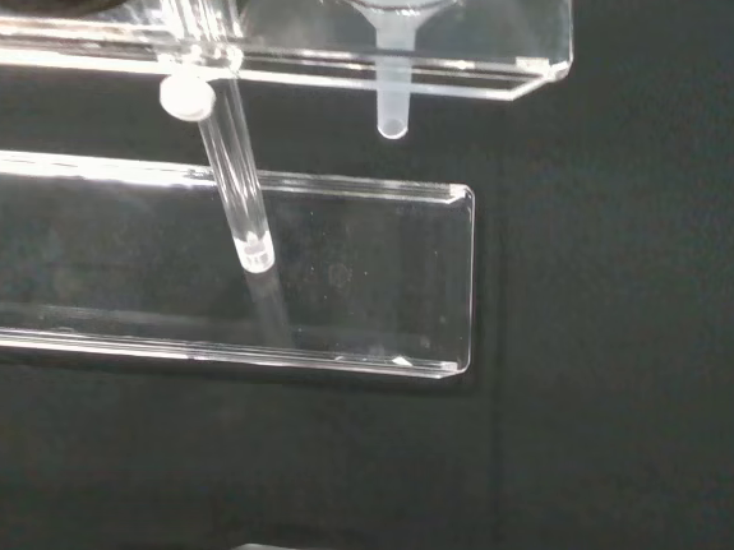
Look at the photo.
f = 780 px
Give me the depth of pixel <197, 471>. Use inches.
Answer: Approx. 12 inches.
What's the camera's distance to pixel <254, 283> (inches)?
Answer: Approx. 14 inches.
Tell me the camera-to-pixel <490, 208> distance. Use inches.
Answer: Approx. 15 inches.
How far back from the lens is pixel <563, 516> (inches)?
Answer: Approx. 12 inches.
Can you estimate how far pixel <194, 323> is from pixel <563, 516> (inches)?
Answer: Approx. 7 inches.
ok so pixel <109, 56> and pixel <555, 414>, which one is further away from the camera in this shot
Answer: Pixel <555, 414>.
